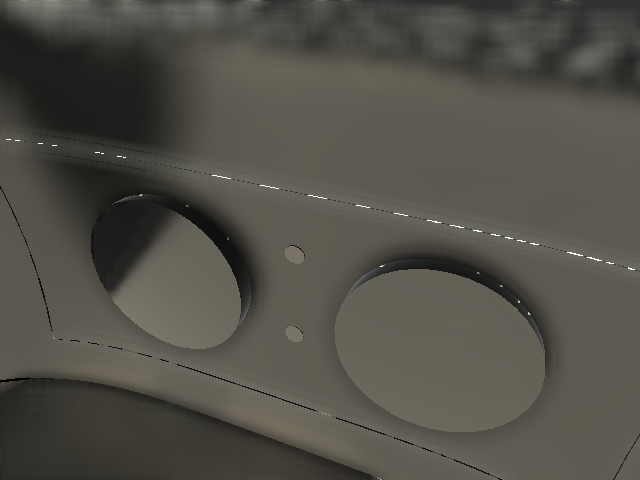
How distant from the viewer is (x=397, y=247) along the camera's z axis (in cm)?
15.0

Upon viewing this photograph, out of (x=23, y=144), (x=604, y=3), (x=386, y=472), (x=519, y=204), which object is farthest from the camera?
(x=386, y=472)

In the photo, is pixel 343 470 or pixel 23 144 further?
pixel 343 470

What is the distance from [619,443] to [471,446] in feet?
0.16

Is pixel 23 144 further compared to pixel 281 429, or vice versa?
pixel 281 429

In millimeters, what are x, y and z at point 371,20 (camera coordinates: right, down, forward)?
(9, -40, 91)

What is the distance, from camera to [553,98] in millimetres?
99

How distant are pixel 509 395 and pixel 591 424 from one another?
0.02m

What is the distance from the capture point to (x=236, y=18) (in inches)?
4.14

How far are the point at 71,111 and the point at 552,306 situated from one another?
156mm

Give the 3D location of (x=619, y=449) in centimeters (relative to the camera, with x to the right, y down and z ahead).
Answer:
(8.6, 6.0, 14.5)

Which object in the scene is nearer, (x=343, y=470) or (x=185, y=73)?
(x=185, y=73)

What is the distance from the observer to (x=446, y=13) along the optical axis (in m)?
0.08

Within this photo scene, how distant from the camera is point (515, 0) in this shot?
0.231 feet

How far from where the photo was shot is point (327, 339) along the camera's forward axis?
182 mm

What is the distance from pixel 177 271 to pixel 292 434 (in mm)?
83

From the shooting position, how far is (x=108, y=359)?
0.739 feet

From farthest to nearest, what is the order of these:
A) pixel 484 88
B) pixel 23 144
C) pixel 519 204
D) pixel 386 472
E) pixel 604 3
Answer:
pixel 386 472 > pixel 23 144 > pixel 519 204 > pixel 484 88 > pixel 604 3

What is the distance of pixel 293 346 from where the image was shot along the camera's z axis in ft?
0.62

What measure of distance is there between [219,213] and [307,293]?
0.133 ft

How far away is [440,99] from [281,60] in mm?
37

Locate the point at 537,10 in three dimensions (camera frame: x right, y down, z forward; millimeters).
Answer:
(31, -33, 72)

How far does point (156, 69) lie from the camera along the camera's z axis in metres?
0.14
